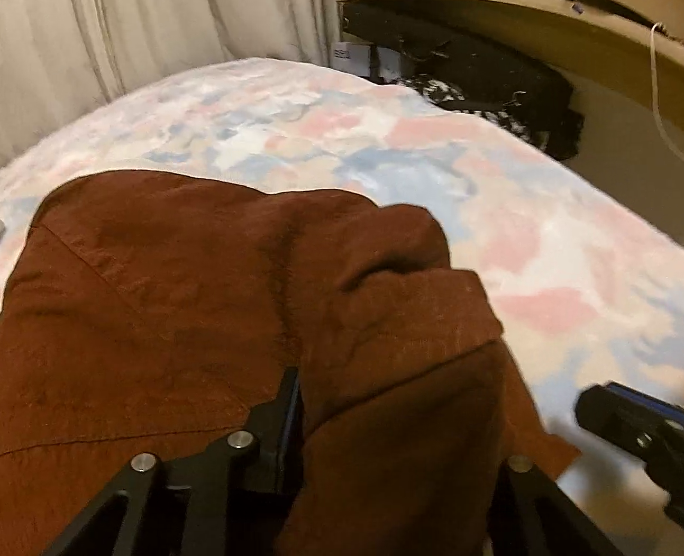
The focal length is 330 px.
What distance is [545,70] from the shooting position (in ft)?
2.312

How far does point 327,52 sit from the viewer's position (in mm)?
1291

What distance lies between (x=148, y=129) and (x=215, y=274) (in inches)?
21.91

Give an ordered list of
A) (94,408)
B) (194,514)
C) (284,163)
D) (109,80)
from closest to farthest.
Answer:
(194,514) → (94,408) → (284,163) → (109,80)

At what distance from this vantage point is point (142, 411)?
0.377 ft

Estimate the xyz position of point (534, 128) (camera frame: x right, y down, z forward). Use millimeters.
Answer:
(591, -465, 800)

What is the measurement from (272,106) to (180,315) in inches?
18.76

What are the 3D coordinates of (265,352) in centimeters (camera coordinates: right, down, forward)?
(-3.4, 3.3, 14.2)

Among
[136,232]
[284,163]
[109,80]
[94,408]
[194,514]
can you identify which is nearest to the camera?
[194,514]

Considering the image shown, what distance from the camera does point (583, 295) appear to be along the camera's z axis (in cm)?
20.2

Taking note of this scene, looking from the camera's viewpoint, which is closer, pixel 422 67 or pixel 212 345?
pixel 212 345

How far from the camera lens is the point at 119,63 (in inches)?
35.56

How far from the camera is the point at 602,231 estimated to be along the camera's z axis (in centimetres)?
25.8

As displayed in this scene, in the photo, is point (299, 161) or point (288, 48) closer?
point (299, 161)

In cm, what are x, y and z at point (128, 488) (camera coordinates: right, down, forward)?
(-4.7, 4.5, 4.8)

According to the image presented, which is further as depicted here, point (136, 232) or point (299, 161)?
point (299, 161)

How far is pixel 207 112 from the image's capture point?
52.7 cm

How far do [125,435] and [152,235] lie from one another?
0.122 meters

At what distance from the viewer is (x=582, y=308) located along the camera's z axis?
0.193 metres

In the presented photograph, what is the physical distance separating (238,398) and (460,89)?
44.93 inches

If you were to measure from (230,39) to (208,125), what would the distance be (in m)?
1.094

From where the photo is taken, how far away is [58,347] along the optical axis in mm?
122
